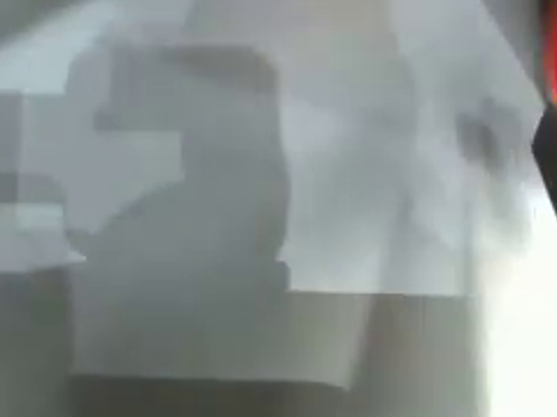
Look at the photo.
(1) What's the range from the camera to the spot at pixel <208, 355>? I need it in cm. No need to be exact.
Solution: 14
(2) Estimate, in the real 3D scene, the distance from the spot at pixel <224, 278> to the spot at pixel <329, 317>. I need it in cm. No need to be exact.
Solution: 2
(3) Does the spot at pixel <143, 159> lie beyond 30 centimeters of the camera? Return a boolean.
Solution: false
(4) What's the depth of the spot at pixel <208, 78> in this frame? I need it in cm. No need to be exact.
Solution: 16
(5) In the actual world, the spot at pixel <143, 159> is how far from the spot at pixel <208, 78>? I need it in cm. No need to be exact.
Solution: 2
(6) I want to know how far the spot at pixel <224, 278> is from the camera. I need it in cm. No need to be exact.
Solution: 15
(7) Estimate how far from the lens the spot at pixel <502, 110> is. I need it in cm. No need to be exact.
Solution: 16
